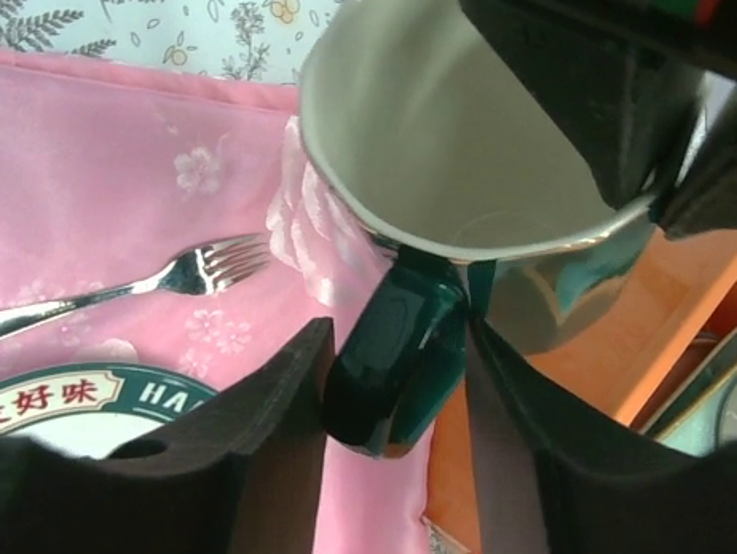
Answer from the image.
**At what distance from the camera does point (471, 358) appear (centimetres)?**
12.9

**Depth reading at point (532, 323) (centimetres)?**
13.9

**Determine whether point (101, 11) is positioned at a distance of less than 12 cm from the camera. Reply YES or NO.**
NO

